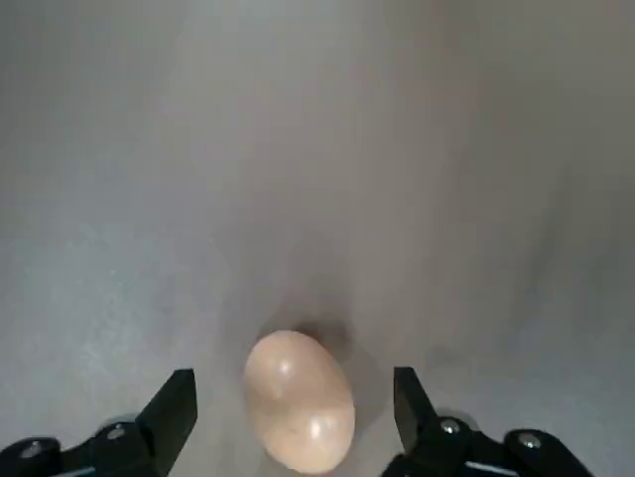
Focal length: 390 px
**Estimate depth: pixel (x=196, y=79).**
191 mm.

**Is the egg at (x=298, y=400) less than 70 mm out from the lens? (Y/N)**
N.

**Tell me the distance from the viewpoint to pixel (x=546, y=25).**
190 mm.

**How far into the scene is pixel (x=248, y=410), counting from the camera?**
155 mm.

